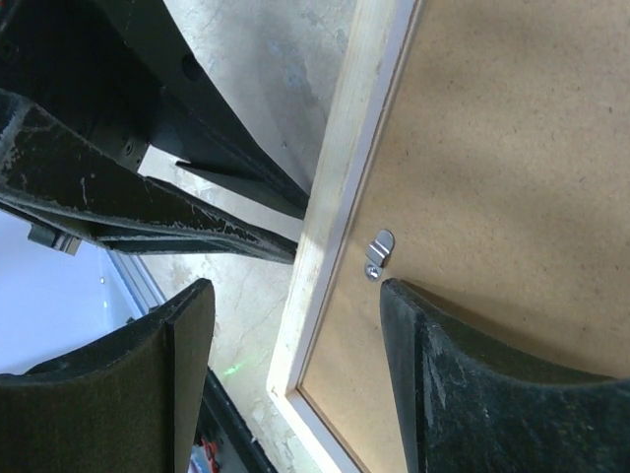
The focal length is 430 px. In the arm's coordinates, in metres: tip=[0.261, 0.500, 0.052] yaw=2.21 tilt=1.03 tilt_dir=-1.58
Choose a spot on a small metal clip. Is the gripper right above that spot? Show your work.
Small metal clip: at (379, 248)
Going straight down, the gripper lands at: (357, 267)
Offset right in the image ≈ 0.012 m
Offset up in the image ≈ 0.011 m
Image right, in the arm's axes = (cos(yaw), sin(yaw)) = (cos(2.21), sin(2.21)) = (-0.597, 0.803)
Image up, in the arm's axes = (-sin(yaw), cos(yaw)) = (-0.803, -0.597)
Move = offset right × image right + offset up × image up = 0.012 × (-0.597, 0.803) + 0.011 × (-0.803, -0.597) = (-0.016, 0.003) m
Target = tip + move = (0.261, 0.500) + (-0.016, 0.003) = (0.245, 0.503) m
Length of the move = √((-0.016)² + 0.003²) = 0.016 m
Lined up (within 0.02 m)? 0.016 < 0.02, so yes
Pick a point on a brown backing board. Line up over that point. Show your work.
Brown backing board: at (538, 186)
Going straight down, the gripper lands at: (357, 267)
Offset right in the image ≈ 0.062 m
Offset up in the image ≈ 0.043 m
Image right, in the arm's axes = (cos(yaw), sin(yaw)) = (cos(2.21), sin(2.21)) = (-0.597, 0.803)
Image up, in the arm's axes = (-sin(yaw), cos(yaw)) = (-0.803, -0.597)
Move = offset right × image right + offset up × image up = 0.062 × (-0.597, 0.803) + 0.043 × (-0.803, -0.597) = (-0.072, 0.024) m
Target = tip + move = (0.261, 0.500) + (-0.072, 0.024) = (0.189, 0.524) m
Length of the move = √((-0.072)² + 0.024²) = 0.076 m
Lined up before the move (within 0.02 m)? 0.076 ≥ 0.02, so no
